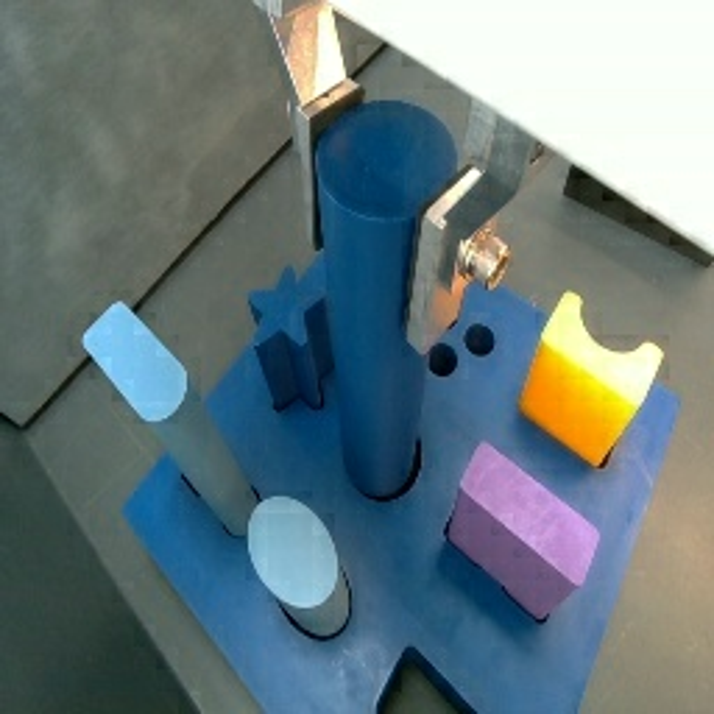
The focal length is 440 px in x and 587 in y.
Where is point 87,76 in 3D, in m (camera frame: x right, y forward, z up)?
(-0.214, 0.354, 0.174)

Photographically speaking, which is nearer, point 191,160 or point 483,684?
point 483,684

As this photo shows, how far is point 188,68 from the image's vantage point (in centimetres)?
39.6

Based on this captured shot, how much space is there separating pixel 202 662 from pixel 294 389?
132 mm

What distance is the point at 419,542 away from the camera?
224 millimetres

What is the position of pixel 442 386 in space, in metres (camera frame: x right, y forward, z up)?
(0.056, 0.262, -0.012)

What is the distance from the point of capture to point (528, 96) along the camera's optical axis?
0.069 metres

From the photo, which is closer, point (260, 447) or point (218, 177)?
point (260, 447)

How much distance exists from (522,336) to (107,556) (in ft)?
0.954

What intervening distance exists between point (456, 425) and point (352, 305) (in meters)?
0.127

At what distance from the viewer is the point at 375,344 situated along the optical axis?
156 millimetres

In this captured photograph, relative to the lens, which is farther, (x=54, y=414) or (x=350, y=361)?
(x=54, y=414)

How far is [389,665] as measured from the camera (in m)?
0.202

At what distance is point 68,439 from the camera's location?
0.330 metres

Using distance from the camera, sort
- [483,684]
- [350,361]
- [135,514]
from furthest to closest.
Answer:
[135,514] > [483,684] > [350,361]

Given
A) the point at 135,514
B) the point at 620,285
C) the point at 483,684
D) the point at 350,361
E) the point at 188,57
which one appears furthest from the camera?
the point at 188,57

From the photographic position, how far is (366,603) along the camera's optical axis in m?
0.215

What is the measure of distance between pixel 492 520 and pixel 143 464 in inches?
9.78

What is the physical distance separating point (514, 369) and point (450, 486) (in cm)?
7.0

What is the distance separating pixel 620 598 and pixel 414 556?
0.129 metres

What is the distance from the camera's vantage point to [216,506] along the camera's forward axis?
205 millimetres

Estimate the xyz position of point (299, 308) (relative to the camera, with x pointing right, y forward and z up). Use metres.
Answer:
(-0.026, 0.232, 0.021)

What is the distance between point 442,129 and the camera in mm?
138
